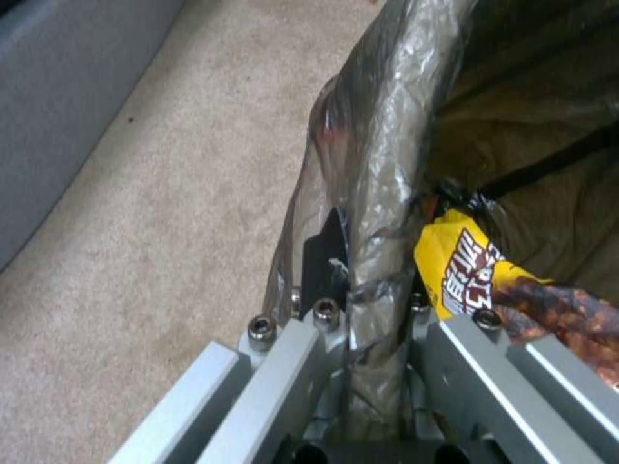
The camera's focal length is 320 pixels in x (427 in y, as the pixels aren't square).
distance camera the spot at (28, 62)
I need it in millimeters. About 429 mm.
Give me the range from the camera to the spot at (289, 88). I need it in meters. About 0.640 m.
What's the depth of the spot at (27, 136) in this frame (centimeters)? Roughly 44.9 cm.
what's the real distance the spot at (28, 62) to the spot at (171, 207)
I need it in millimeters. Roughly 233 mm.
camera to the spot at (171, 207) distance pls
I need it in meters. The camera is 0.515 m from the spot at (171, 207).
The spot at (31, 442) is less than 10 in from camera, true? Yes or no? No.
